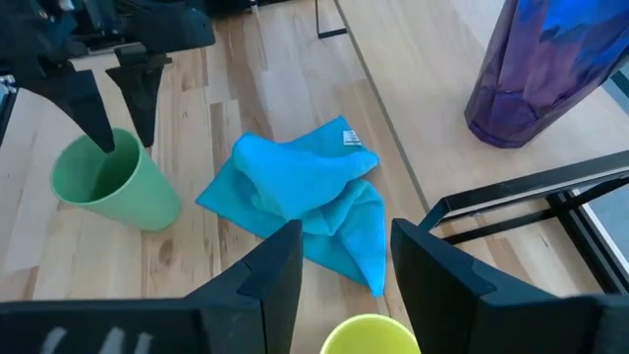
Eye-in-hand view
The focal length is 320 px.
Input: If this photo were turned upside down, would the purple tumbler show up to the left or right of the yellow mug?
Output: left
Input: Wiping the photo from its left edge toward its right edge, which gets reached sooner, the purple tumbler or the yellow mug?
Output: the yellow mug
